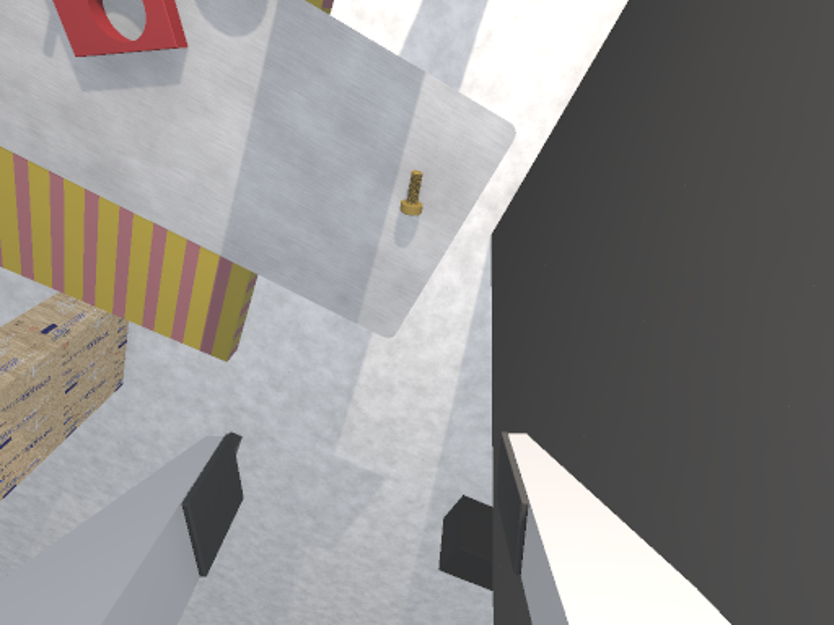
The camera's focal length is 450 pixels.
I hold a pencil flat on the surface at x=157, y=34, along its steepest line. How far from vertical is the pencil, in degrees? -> 90 deg.
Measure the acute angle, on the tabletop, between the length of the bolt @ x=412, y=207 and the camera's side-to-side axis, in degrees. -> 81 deg.
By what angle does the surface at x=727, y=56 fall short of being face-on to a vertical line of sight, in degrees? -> 90 deg.
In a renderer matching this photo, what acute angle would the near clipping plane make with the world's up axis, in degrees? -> 57 deg.
